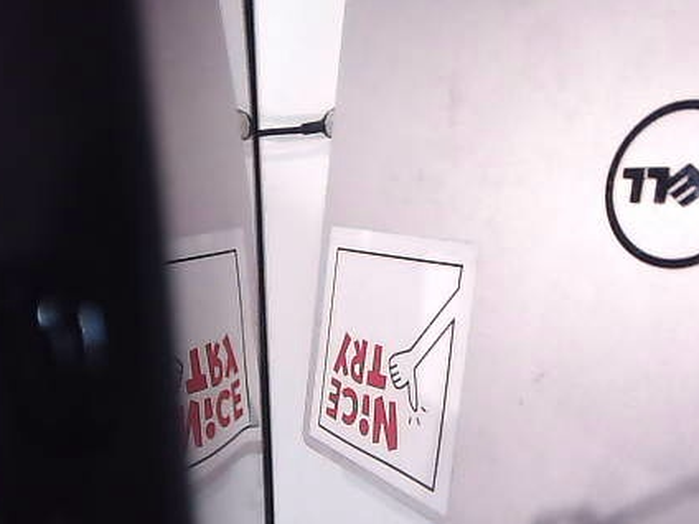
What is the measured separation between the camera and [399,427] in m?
0.269

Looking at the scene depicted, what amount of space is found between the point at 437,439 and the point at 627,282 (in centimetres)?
8.8

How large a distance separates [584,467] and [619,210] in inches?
2.70

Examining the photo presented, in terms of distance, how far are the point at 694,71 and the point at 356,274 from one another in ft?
0.478

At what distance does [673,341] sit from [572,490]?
0.050 meters

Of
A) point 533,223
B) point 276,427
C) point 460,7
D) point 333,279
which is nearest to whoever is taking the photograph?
point 533,223

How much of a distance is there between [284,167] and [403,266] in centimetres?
14.5

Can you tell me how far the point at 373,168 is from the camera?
294 mm

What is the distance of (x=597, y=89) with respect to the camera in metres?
0.209

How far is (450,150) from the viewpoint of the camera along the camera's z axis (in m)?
0.256

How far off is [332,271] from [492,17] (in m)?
0.119

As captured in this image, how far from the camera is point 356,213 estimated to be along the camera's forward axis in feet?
0.989

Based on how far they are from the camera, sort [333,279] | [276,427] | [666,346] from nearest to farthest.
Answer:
[666,346]
[333,279]
[276,427]

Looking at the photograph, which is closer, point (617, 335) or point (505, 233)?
point (617, 335)

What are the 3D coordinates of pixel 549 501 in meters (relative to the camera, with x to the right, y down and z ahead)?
(0.056, 0.067, 0.211)

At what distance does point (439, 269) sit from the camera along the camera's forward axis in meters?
0.257

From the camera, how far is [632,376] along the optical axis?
0.632 ft

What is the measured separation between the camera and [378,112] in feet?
0.963

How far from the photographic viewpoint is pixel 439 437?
9.88 inches

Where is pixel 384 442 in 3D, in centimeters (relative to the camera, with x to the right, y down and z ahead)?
(1.3, 6.7, 27.6)

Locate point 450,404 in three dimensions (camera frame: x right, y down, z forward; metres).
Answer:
(0.033, 0.047, 0.247)

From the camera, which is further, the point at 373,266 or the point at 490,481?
the point at 373,266

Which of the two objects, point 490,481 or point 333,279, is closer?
point 490,481
